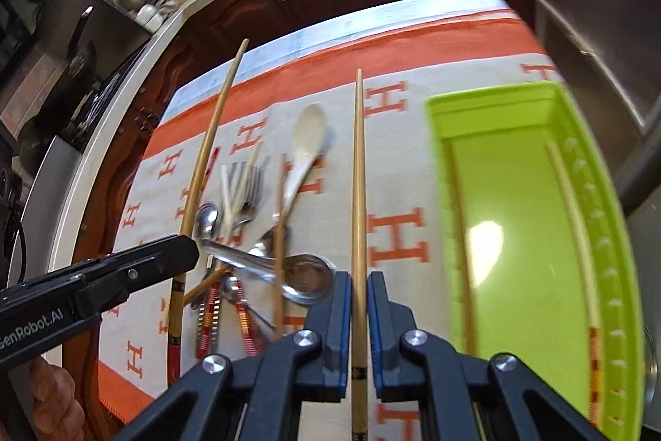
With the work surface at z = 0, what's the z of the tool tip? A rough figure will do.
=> Roughly 9 cm
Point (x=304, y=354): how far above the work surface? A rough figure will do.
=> Roughly 14 cm
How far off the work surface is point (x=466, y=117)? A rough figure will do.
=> Roughly 2 cm
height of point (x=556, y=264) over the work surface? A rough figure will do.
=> Roughly 0 cm
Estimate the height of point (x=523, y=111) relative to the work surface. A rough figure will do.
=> Roughly 2 cm
